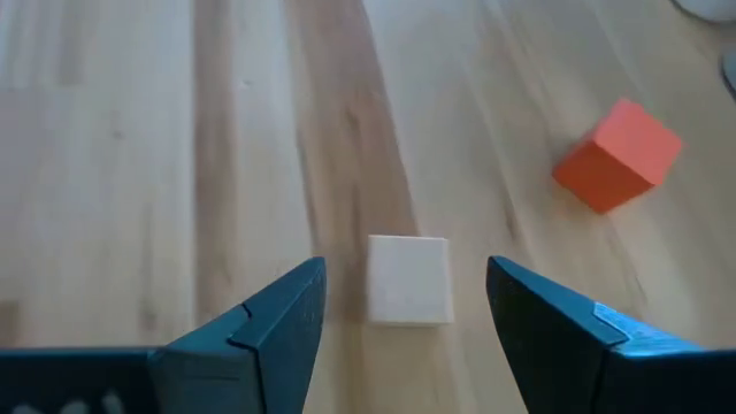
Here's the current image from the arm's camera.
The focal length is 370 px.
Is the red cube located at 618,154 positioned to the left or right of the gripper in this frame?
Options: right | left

right

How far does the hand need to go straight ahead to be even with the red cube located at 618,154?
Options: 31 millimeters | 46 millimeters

46 millimeters

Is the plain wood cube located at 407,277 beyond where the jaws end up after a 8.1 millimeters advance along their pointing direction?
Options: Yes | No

Yes

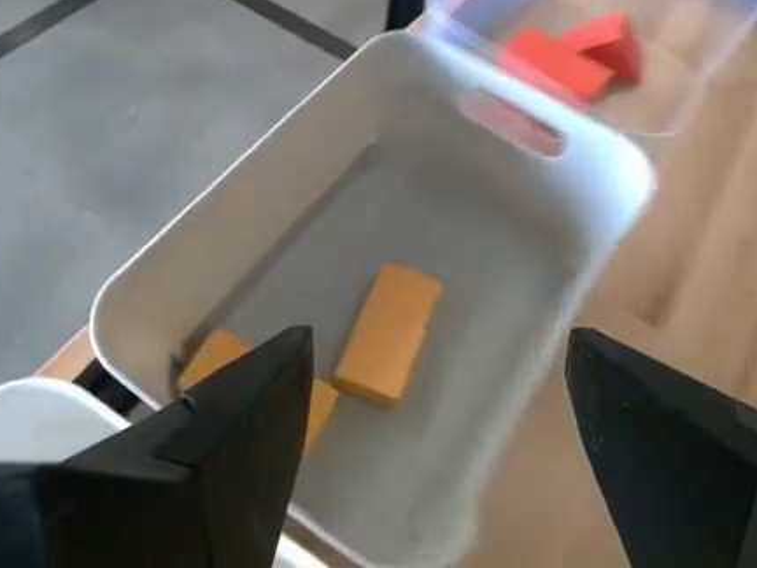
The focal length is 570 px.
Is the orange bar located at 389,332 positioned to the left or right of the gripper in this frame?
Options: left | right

left

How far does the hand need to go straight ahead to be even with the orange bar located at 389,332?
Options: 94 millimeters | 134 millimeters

134 millimeters

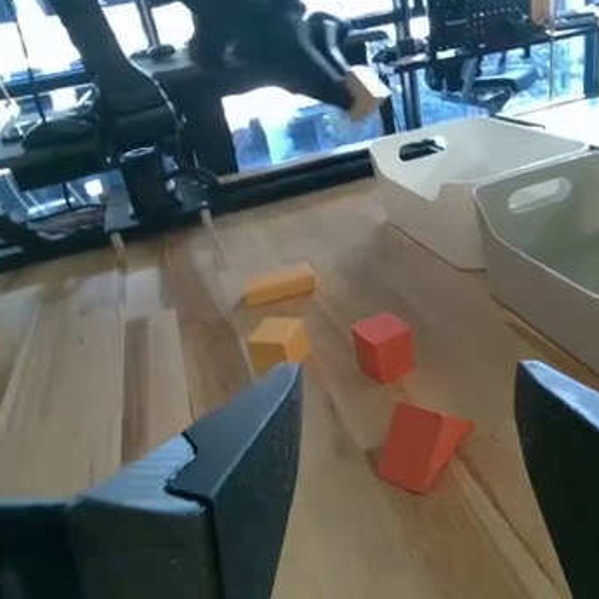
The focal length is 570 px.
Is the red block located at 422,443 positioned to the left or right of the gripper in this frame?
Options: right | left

right

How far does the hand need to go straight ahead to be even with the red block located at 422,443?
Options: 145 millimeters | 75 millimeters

145 millimeters

